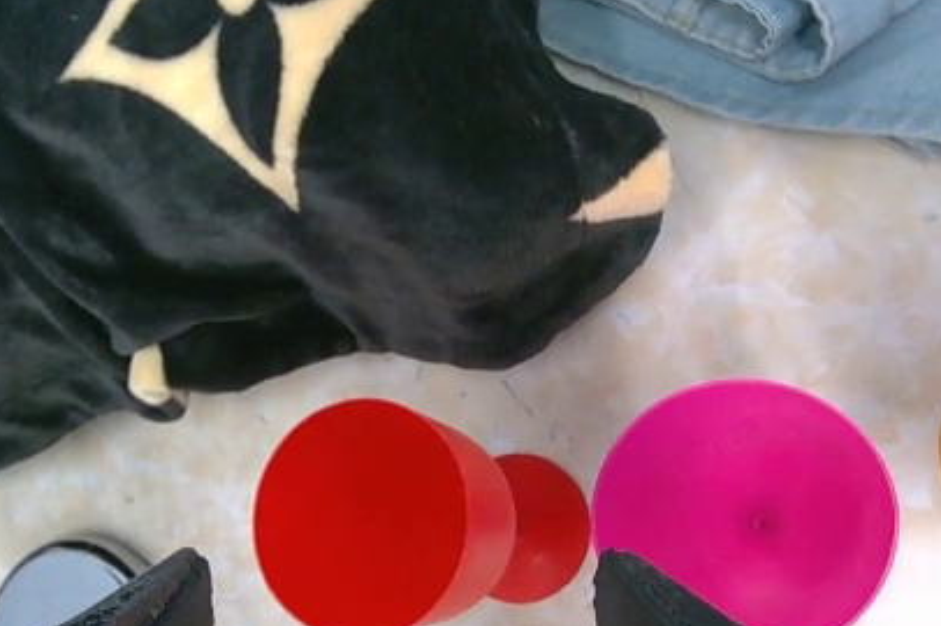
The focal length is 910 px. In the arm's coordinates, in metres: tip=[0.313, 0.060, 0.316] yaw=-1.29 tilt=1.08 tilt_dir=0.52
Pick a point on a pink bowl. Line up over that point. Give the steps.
Pink bowl: pixel (742, 483)
Going straight down, the gripper lands at: (680, 580)
Offset right in the image ≈ 0.042 m
Offset up in the image ≈ 0.027 m
Image right, in the arm's axes = (cos(yaw), sin(yaw)) = (cos(-1.29), sin(-1.29)) = (0.277, -0.961)
Image up, in the arm's axes = (-sin(yaw), cos(yaw)) = (0.961, 0.277)
Move = offset right × image right + offset up × image up = 0.042 × (0.277, -0.961) + 0.027 × (0.961, 0.277) = (0.038, -0.033) m
New position = tip + move = (0.313, 0.060) + (0.038, -0.033) = (0.351, 0.027) m
Length of the move = √(0.038² + (-0.033)²) = 0.050 m
Lined up already (within 0.02 m)? 0.050 ≥ 0.02, so no
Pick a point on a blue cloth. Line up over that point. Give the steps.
Blue cloth: pixel (902, 12)
Going straight down, the gripper lands at: (680, 580)
Offset right in the image ≈ 0.110 m
Offset up in the image ≈ 0.246 m
Image right, in the arm's axes = (cos(yaw), sin(yaw)) = (cos(-1.29), sin(-1.29)) = (0.277, -0.961)
Image up, in the arm's axes = (-sin(yaw), cos(yaw)) = (0.961, 0.277)
Move = offset right × image right + offset up × image up = 0.110 × (0.277, -0.961) + 0.246 × (0.961, 0.277) = (0.267, -0.038) m
New position = tip + move = (0.313, 0.060) + (0.267, -0.038) = (0.580, 0.022) m
Length of the move = √(0.267² + (-0.038)²) = 0.270 m
Lined up already (within 0.02 m)? 0.270 ≥ 0.02, so no
